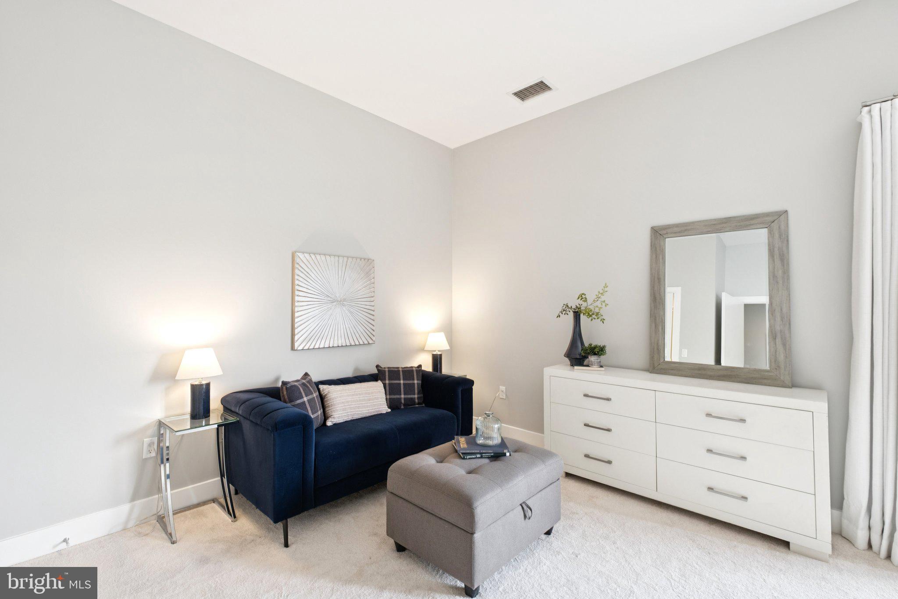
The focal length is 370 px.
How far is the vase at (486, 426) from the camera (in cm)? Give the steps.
Opposite edges: (488, 411), (488, 446)
True size ≈ 20.5 cm
Apparent size = 446 - 411 = 35 px
Depth = focal length × true size / apparent size = 370 × 20.5 / 35 = 216.7 cm
